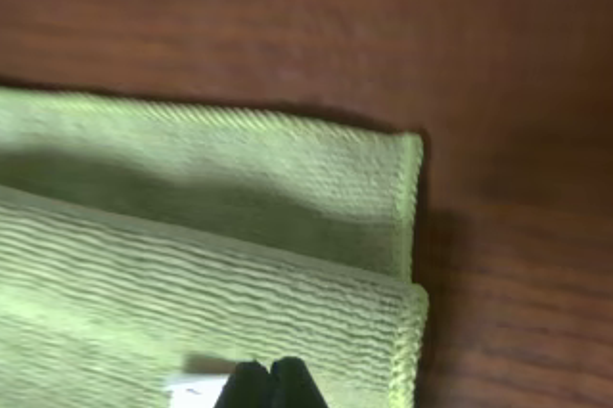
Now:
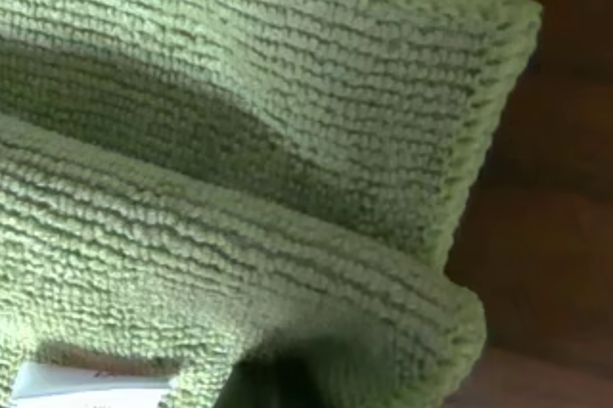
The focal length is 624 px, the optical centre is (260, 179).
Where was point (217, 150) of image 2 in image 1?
moved
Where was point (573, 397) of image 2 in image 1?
out of view
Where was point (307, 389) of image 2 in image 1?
on the gripper
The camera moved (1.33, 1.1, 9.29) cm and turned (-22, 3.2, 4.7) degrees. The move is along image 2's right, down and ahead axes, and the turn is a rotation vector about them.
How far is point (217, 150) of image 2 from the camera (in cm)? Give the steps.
Match in image 1: it moved, so can't triangulate
Depth by eye ≈ 8.5 cm
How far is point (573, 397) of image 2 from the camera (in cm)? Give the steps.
Match in image 1: out of view, so can't triangulate
Depth by eye ≈ 8.7 cm
